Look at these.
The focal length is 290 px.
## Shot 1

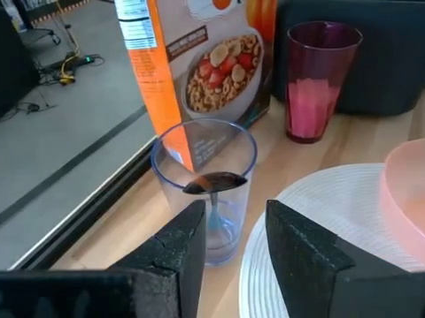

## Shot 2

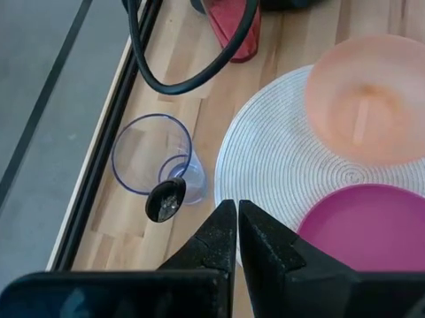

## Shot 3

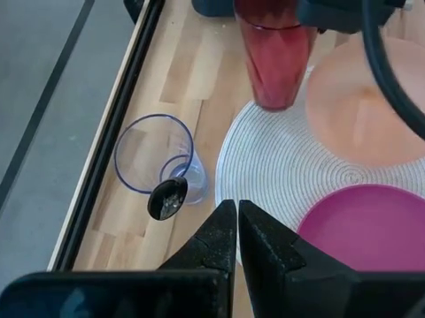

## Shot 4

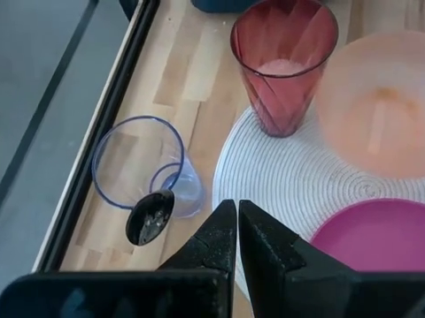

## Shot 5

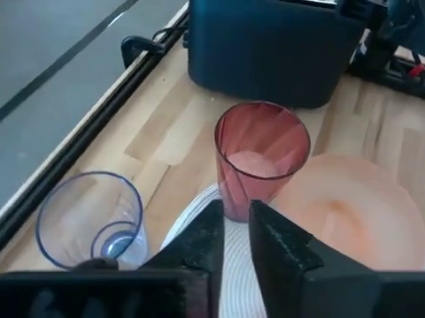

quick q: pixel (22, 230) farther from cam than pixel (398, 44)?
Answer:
yes
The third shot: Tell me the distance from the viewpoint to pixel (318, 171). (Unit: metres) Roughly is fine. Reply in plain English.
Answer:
About 0.4 meters from the camera.
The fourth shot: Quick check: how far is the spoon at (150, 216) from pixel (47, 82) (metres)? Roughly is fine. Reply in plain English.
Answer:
Straight line: 1.8 meters.
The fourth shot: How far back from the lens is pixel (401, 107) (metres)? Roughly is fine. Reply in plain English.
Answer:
Approximately 0.4 meters.
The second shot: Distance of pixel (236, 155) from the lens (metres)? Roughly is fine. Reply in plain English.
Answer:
0.4 meters from the camera.
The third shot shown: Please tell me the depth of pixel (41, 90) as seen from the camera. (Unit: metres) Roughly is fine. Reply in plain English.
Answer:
Around 1.7 meters.
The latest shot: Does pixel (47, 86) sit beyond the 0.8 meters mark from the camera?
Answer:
yes
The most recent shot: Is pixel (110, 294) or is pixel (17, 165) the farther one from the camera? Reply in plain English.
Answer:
Farther: pixel (17, 165)
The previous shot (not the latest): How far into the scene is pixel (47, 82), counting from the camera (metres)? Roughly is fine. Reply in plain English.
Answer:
That's 1.7 meters.
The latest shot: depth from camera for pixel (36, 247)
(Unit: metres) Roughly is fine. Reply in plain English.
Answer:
Depth: 0.4 meters.
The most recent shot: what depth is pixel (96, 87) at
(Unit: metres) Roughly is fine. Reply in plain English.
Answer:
1.6 meters.
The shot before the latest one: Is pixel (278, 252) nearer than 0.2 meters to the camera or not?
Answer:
yes
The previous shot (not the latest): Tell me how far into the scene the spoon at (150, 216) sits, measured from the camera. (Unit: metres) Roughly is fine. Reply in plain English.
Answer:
Around 0.2 meters.
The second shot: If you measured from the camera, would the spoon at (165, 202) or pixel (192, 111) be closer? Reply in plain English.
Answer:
That would be the spoon at (165, 202).
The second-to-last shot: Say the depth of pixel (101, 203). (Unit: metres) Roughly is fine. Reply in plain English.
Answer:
That's 0.4 meters.
